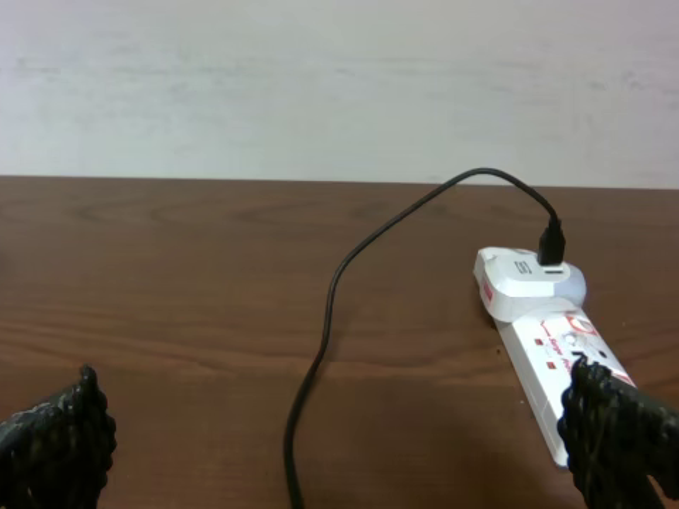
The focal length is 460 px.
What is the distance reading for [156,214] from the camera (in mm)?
533

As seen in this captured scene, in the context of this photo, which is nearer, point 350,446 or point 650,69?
point 350,446

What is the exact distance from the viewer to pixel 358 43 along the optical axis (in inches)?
20.79

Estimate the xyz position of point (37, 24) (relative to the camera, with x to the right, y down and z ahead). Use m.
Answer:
(-0.353, -0.269, 0.522)

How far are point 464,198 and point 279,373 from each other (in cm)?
35.1

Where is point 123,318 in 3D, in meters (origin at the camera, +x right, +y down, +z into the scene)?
(-0.177, 0.053, 0.372)

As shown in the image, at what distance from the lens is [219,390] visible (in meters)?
0.309

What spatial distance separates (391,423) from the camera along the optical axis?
28.8 cm

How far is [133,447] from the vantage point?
27.1 cm

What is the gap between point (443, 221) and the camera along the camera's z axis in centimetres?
52.1

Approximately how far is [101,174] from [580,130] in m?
0.633

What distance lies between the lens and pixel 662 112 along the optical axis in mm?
565

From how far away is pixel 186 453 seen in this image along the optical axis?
26.9 cm

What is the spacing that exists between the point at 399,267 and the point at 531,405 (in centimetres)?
17.8

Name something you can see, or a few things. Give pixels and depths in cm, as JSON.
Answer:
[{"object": "black plug", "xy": [552, 255], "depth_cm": 33.9}, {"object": "long white socket strip", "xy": [559, 352], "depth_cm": 29.8}]

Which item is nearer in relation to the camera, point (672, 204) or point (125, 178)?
point (672, 204)

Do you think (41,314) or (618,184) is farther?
(618,184)

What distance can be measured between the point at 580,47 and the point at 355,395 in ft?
1.566
